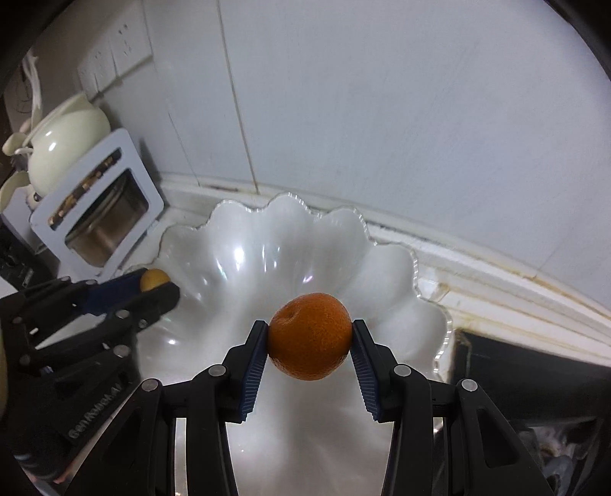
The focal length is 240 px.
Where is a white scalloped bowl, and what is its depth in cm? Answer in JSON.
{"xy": [310, 438], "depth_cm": 15.2}
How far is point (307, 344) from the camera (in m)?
0.099
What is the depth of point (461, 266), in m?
0.205
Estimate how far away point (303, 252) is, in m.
0.228
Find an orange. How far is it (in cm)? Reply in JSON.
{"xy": [310, 331], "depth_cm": 10.1}
